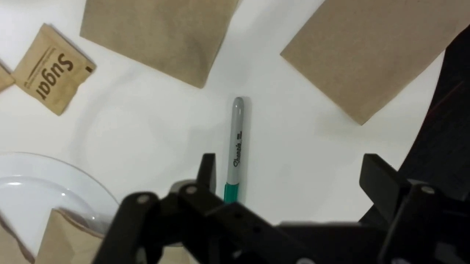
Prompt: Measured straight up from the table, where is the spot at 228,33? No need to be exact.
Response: 0 in

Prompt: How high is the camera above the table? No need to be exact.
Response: 9 in

